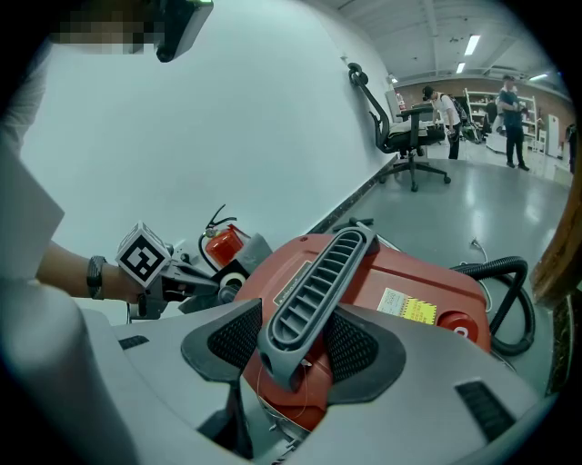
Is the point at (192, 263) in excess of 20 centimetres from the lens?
Yes

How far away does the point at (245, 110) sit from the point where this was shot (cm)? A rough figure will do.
47 centimetres

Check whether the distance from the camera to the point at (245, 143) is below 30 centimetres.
No

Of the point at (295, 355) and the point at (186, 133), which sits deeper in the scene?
The point at (186, 133)

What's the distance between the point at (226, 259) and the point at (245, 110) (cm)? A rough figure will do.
64 centimetres

